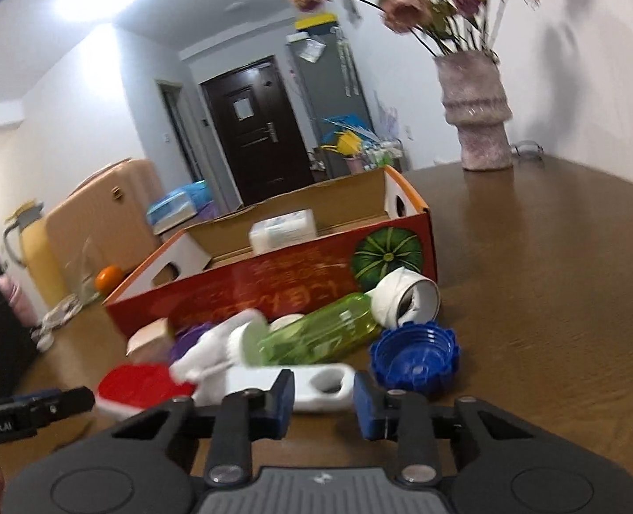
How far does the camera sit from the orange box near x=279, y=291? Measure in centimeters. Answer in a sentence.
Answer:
The distance from the camera to the orange box near x=279, y=291 is 26.9 cm.
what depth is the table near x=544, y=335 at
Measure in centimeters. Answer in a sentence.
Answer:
From where the picture was taken, the table near x=544, y=335 is about 17.4 cm away.
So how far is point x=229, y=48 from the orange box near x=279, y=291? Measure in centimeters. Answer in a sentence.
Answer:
A string stretched from point x=229, y=48 to the orange box near x=279, y=291 would measure 503.3 cm.
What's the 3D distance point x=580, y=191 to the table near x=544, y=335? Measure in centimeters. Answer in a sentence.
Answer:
The distance separating point x=580, y=191 and the table near x=544, y=335 is roughly 34.1 cm.
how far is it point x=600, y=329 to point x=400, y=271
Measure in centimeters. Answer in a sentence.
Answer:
The Euclidean distance from point x=600, y=329 to point x=400, y=271 measures 15.2 cm.
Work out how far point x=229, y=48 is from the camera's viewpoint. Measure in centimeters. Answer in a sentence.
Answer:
The image puts point x=229, y=48 at a depth of 400.5 cm.
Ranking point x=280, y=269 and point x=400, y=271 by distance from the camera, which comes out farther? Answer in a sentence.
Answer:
From the camera's viewpoint, the farther of point x=280, y=269 and point x=400, y=271 is point x=280, y=269.
